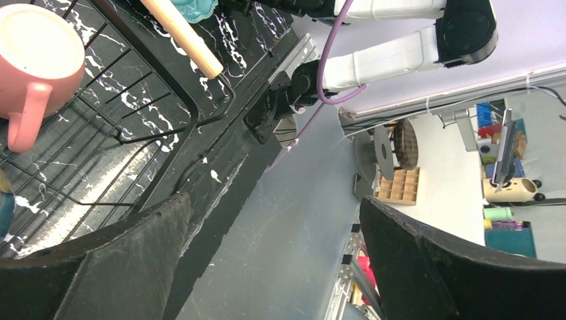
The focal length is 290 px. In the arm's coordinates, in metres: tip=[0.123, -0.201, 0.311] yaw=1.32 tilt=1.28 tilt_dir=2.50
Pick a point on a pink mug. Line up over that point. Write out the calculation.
Pink mug: at (42, 48)
Going straight down, the gripper lands at: (73, 212)
Error right in the image ≈ -0.075 m
Error up in the image ≈ 0.119 m
Image right, in the arm's axes = (cos(yaw), sin(yaw)) = (cos(1.32), sin(1.32)) = (0.248, 0.969)
Image up, in the arm's axes = (-sin(yaw), cos(yaw)) = (-0.969, 0.248)
Move = error right × image right + error up × image up = -0.075 × (0.248, 0.969) + 0.119 × (-0.969, 0.248) = (-0.134, -0.043) m
Target = tip + move = (0.123, -0.201) + (-0.134, -0.043) = (-0.011, -0.244) m
Length of the move = √((-0.134)² + (-0.043)²) = 0.141 m
Lined up before the move (within 0.02 m)? 0.141 ≥ 0.02, so no
